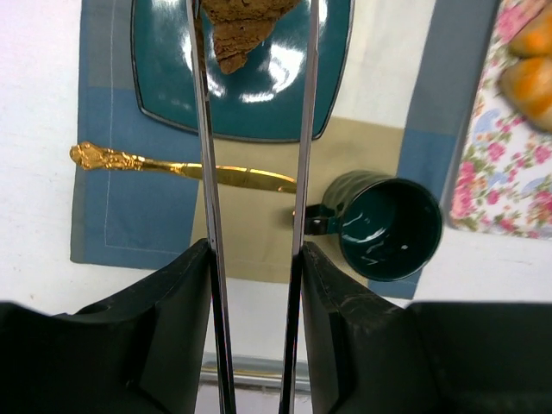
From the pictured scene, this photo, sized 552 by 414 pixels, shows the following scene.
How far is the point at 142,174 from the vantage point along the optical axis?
330 mm

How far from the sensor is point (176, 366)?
0.300ft

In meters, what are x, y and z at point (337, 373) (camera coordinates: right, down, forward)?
(0.013, 0.031, 0.063)

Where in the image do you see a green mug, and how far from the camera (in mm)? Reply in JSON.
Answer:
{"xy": [385, 226], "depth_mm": 355}

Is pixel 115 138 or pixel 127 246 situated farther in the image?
pixel 127 246

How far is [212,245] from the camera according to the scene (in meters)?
0.143

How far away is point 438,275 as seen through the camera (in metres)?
0.389

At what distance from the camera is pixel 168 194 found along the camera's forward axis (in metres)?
0.338

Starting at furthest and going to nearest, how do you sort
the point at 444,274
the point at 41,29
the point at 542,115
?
the point at 444,274, the point at 542,115, the point at 41,29

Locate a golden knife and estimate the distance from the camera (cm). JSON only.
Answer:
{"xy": [173, 166], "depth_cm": 33.1}

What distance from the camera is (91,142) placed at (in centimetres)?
31.9

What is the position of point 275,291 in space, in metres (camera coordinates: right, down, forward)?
(0.007, 0.089, 0.374)

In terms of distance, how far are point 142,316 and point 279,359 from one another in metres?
0.362

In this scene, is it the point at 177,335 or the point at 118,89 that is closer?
the point at 177,335

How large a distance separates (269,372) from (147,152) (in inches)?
11.16

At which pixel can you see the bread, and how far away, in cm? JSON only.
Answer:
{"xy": [237, 26], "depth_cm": 22.2}

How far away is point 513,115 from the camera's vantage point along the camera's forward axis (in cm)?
35.0

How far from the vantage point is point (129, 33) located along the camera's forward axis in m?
0.298

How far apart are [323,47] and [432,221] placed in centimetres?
18.0

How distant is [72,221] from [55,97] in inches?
4.65

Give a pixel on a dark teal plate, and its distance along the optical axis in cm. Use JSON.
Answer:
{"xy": [285, 96], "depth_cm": 30.9}
